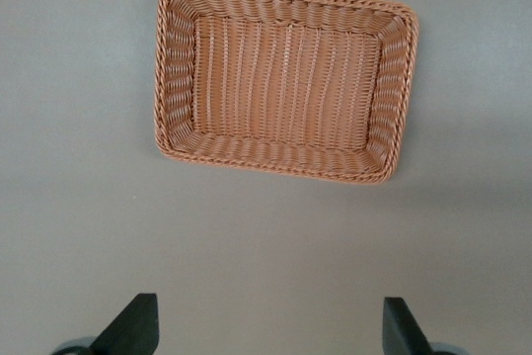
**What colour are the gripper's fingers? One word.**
Black

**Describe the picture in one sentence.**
An empty brown woven basket sits on a plain grey surface, with two dark gripper fingers showing at the bottom edge.

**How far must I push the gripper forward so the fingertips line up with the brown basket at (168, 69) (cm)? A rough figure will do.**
Looks like 38 cm.

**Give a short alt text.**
Empty woven basket on grey surface

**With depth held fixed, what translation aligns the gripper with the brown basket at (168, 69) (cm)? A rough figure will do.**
17 cm left and 17 cm up, roughly.

